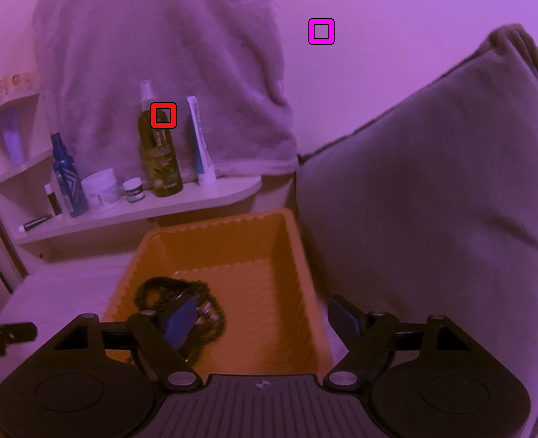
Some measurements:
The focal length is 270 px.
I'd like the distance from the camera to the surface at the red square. 35.4 cm
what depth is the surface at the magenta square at 37.6 cm
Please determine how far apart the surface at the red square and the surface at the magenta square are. 29.4 cm
